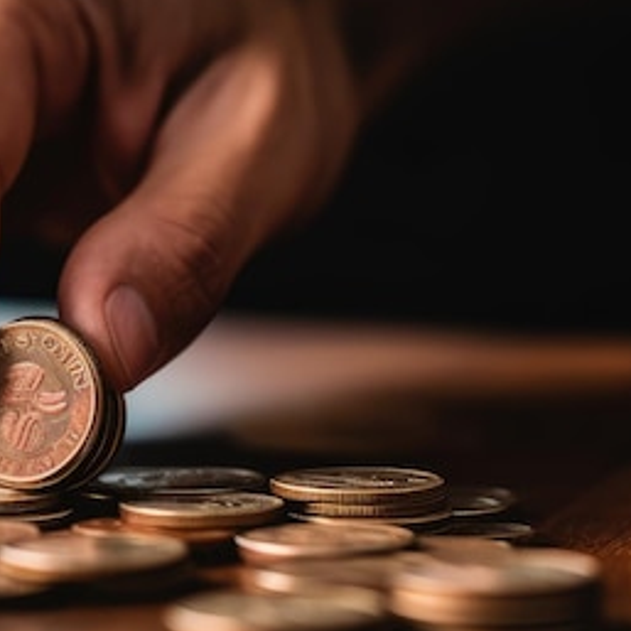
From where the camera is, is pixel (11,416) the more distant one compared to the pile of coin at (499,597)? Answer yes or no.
Yes
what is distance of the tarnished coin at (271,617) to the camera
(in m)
Around 0.342 m.
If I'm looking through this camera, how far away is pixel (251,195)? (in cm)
Approximately 50.3 cm.
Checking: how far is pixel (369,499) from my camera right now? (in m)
0.413 m.
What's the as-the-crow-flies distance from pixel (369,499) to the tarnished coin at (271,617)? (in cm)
roughly 7.3 cm
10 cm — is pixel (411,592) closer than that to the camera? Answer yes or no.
No
